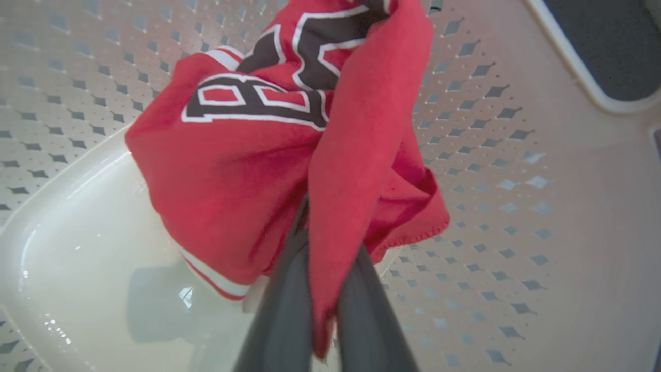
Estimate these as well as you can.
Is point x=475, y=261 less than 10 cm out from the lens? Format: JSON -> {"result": false}
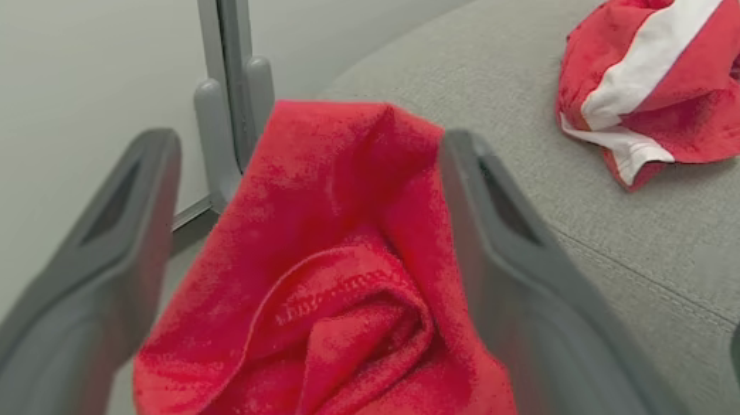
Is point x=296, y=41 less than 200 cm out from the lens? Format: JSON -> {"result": true}
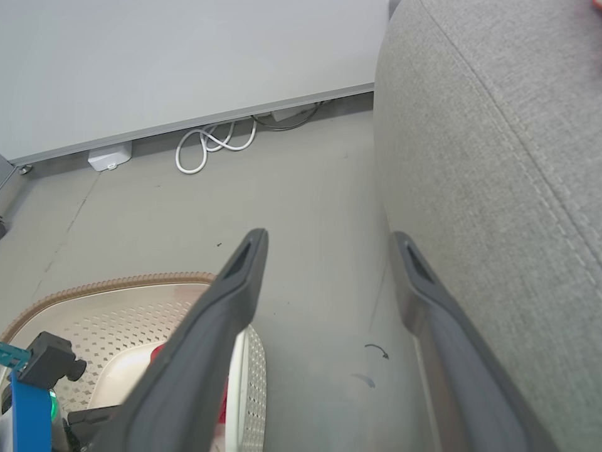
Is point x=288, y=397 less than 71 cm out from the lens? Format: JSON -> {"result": true}
